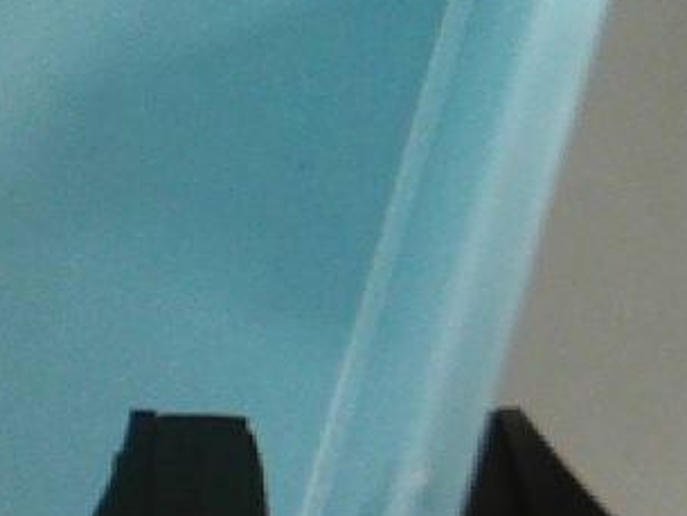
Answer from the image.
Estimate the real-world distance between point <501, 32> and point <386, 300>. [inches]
I get 3 inches.

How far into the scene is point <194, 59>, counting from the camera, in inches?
It's 8 inches away.

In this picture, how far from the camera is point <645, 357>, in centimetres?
That's 102 centimetres.

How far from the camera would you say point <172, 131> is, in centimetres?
I'd estimate 19 centimetres.

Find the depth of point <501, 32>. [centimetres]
Its depth is about 14 centimetres.

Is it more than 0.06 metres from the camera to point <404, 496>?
yep

